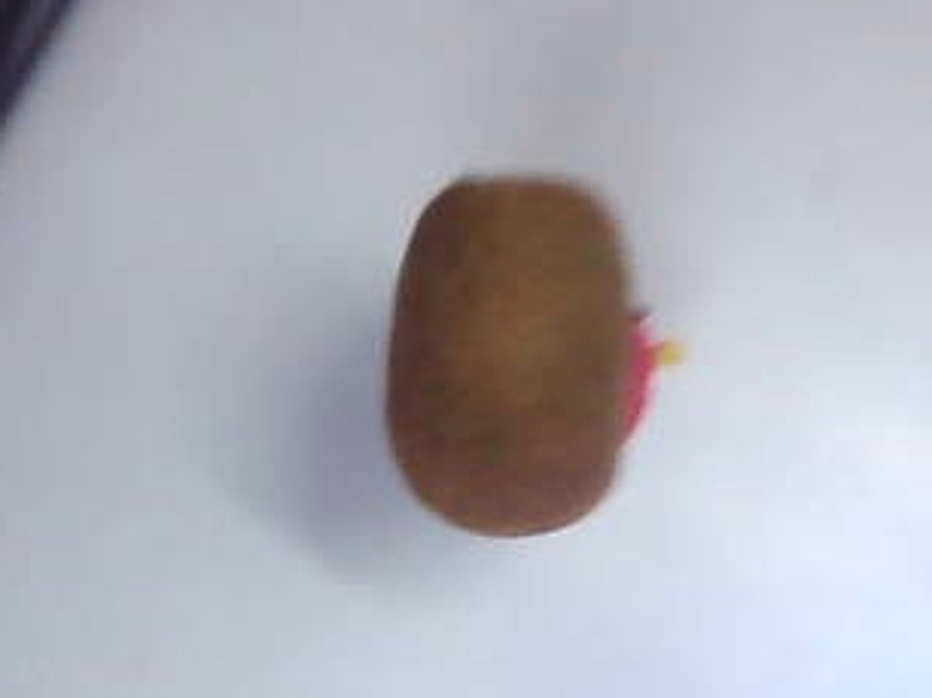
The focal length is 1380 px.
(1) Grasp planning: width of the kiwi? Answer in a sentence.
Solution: From the image, the width of the kiwi is estimated at 1.8 inches.
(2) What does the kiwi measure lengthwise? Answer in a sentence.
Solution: The length of the kiwi is about 2.6 inches.
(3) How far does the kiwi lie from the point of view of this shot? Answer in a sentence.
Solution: The camera sees the kiwi at a depth of 9.8 inches.
